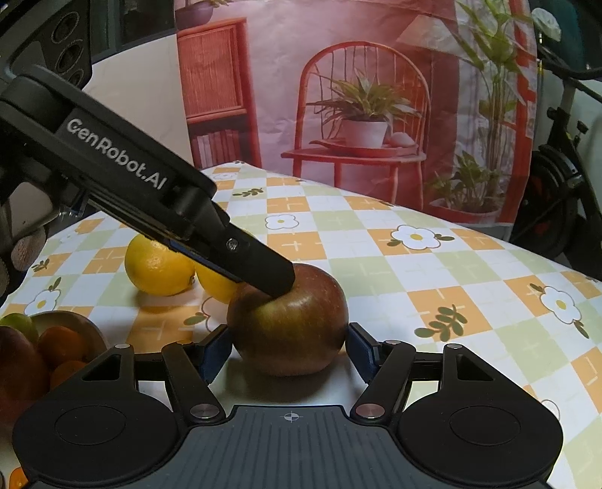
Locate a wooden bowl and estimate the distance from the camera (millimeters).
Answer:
[81,327], 155 millimeters

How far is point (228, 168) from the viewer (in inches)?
22.01

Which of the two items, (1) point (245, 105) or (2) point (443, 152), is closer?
(1) point (245, 105)

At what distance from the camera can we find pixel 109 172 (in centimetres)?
6.1

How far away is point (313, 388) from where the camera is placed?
5.86 inches

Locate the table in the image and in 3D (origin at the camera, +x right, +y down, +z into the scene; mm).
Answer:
[433, 271], at (132, 7, 232)

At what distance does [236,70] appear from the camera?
2.090ft

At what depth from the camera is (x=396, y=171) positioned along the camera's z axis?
814 mm

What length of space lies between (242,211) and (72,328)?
256 millimetres

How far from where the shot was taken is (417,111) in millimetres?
701

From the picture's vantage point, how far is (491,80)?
0.598 meters

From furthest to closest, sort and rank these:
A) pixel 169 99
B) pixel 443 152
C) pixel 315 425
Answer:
pixel 169 99
pixel 443 152
pixel 315 425

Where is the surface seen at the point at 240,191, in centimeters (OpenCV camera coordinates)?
(-7.6, -11.2, 42.6)

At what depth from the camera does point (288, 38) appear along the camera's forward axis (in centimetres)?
58.9

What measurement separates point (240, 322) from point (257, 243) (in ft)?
0.121

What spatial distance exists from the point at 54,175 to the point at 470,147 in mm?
1039

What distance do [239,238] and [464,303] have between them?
0.612 feet

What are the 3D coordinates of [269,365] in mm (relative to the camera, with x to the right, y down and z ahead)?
(-9, 46, 122)

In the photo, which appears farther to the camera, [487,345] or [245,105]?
[245,105]

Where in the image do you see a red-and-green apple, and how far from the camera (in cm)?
(288,324), 11.6 cm
